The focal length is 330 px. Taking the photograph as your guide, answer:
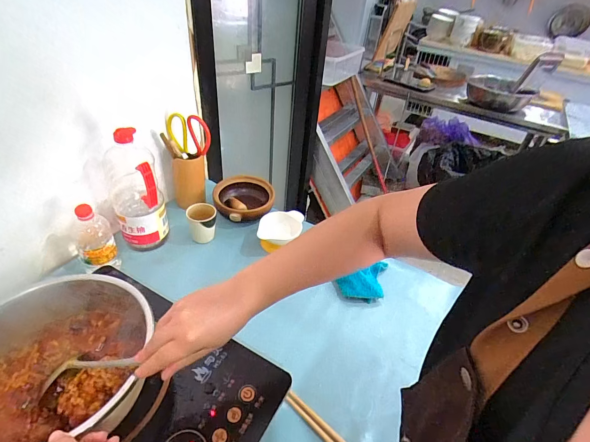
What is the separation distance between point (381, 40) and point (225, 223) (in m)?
2.155

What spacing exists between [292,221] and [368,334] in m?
0.325

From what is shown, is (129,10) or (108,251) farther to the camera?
(129,10)

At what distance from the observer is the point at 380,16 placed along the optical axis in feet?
7.496

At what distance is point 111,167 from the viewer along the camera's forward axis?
2.384 feet

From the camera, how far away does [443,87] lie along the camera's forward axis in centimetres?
228.7

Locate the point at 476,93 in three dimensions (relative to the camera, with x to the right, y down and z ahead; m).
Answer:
(1.058, -0.740, 1.909)

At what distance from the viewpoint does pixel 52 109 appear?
58.7cm

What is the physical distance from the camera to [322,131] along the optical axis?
1825 millimetres

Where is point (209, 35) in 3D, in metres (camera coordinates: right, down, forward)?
(-0.201, -0.438, 0.772)

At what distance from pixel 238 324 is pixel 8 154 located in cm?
50.7

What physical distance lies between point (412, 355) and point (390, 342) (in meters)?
0.046

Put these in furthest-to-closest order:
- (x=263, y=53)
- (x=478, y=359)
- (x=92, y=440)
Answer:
(x=263, y=53)
(x=92, y=440)
(x=478, y=359)

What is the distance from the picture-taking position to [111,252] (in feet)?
2.285

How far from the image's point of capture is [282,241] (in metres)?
0.783

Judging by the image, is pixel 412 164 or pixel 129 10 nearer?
pixel 129 10

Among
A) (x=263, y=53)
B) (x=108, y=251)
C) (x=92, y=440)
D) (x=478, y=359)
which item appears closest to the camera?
(x=478, y=359)

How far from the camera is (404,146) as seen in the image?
2412 millimetres

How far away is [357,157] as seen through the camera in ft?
6.837

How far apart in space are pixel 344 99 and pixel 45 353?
2201mm

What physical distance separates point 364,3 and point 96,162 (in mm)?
2143

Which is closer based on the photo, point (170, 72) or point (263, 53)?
point (170, 72)

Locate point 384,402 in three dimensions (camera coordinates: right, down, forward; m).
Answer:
(0.154, 0.312, 0.565)
